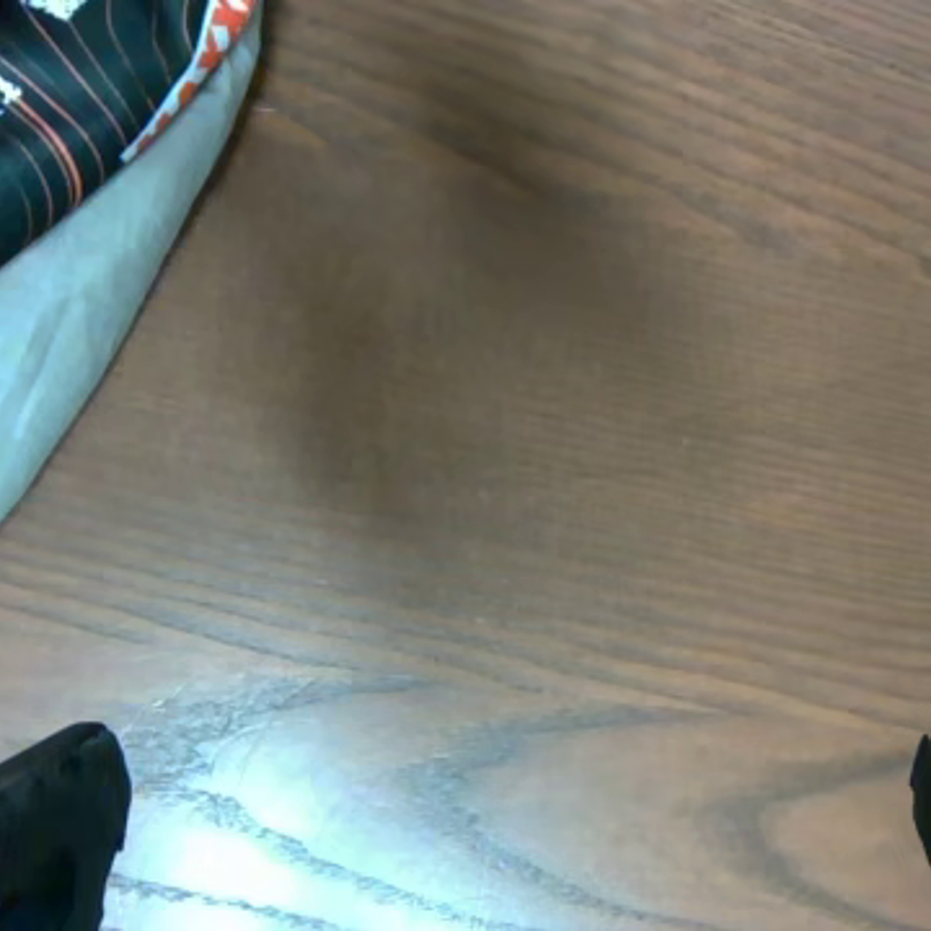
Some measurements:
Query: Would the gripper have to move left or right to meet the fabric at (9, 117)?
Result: Left.
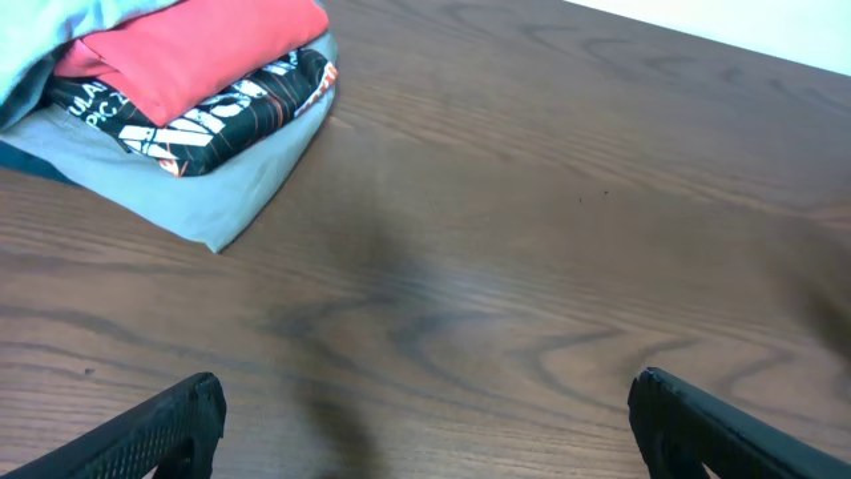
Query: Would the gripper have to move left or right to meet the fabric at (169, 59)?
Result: Left.
